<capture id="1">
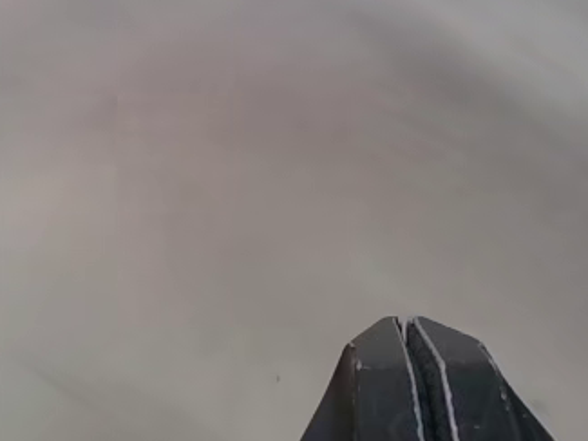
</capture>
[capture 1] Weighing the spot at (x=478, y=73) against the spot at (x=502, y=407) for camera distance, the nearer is the spot at (x=502, y=407).
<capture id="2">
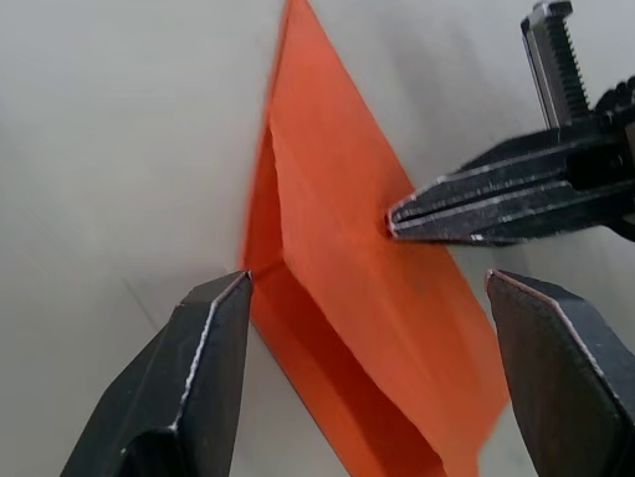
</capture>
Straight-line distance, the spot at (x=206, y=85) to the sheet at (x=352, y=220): 5.3 cm.
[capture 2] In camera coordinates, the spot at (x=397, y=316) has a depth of 13.4 cm.
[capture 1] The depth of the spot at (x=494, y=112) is 28.6 cm.
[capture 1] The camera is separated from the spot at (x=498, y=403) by 6.9 cm.
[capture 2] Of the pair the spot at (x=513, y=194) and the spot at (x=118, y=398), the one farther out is the spot at (x=513, y=194).
